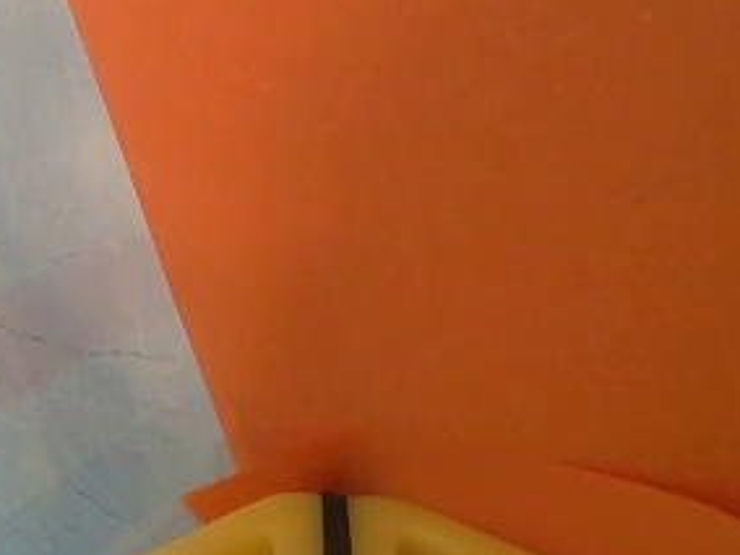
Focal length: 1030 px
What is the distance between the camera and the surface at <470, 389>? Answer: Somewhere near 8.0 cm.
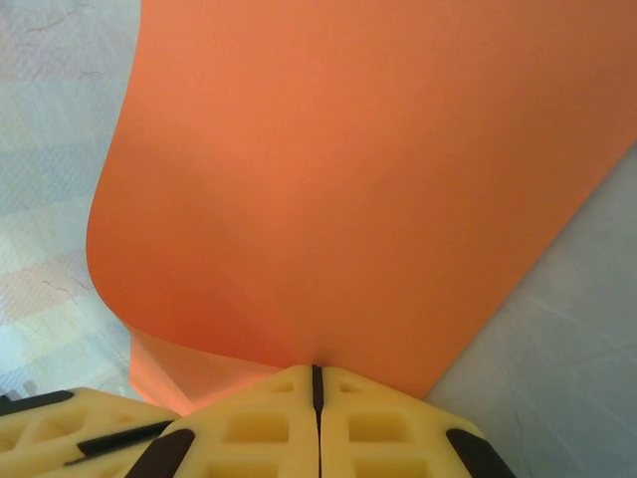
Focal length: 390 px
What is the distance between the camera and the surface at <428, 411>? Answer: Somewhere near 6.8 cm.
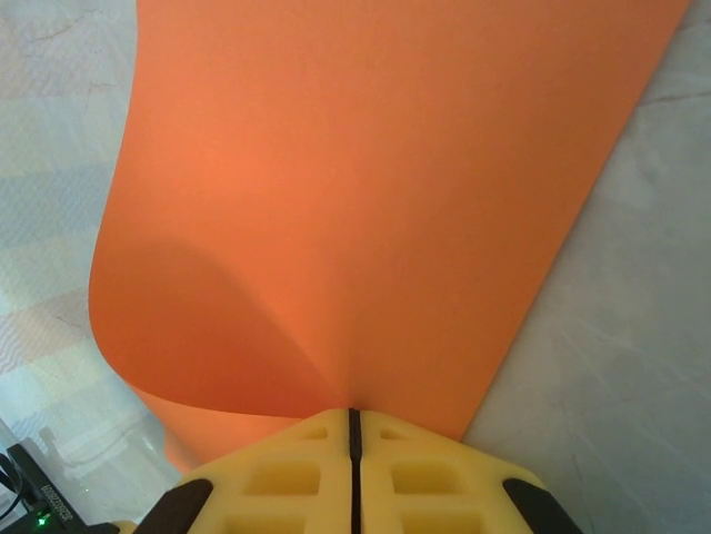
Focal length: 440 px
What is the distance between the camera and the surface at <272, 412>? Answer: Somewhere near 11.2 cm.
